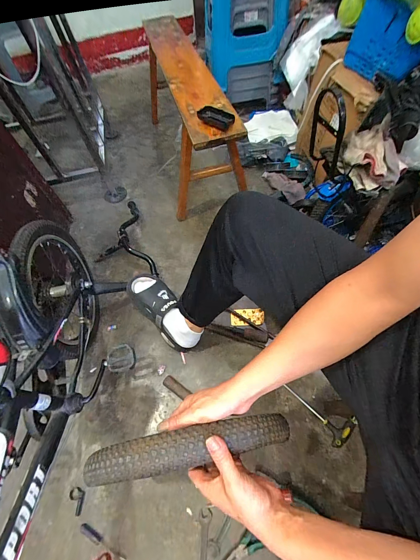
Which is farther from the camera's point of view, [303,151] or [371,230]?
[303,151]

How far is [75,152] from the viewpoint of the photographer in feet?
4.529

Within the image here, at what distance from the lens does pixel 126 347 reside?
2.346ft

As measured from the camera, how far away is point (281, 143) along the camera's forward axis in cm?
122.5

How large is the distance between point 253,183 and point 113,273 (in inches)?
27.68

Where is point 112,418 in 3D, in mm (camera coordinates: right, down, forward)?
(-276, 392, 735)

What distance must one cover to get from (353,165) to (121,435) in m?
0.933

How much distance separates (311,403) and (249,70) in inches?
52.89

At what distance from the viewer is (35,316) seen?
544 millimetres

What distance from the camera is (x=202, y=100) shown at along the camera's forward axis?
75.5cm

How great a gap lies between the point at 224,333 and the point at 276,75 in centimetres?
109.8

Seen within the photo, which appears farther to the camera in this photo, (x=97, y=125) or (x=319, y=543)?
(x=97, y=125)

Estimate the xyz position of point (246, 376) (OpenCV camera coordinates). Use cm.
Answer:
(5.5, 14.4, 38.7)

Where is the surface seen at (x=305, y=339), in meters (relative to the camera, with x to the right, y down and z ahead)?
(0.128, 0.080, 0.347)

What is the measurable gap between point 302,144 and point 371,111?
0.344m

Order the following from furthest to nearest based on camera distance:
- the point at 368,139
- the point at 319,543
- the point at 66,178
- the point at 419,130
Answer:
the point at 66,178, the point at 368,139, the point at 419,130, the point at 319,543

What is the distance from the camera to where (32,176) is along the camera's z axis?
89.3cm

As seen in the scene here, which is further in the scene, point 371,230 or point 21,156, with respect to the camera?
point 21,156

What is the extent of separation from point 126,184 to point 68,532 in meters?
1.207

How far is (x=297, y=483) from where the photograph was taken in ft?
2.024

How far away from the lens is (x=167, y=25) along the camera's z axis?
987 millimetres

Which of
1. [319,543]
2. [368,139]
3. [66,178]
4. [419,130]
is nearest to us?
[319,543]

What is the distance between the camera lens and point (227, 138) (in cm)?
70.7
